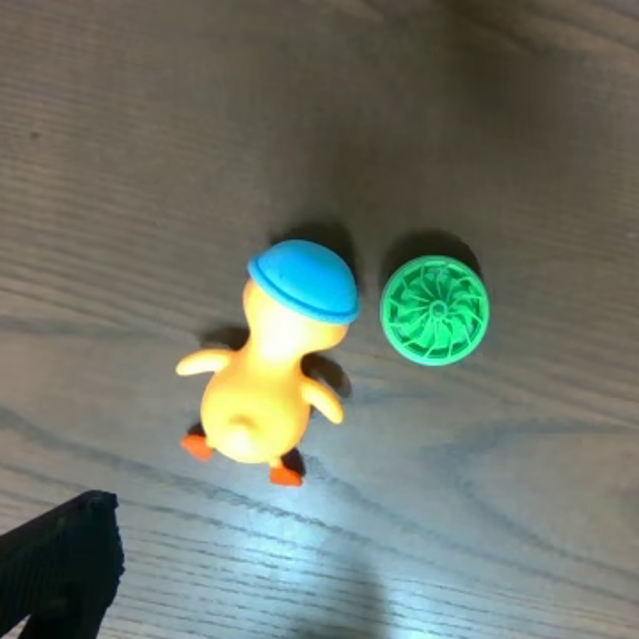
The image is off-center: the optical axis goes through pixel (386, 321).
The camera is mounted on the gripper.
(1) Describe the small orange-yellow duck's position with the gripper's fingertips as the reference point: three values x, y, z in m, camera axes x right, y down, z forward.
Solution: (-0.054, 0.000, 0.159)
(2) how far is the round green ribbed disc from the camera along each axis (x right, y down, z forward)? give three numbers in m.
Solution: (0.023, -0.009, 0.269)
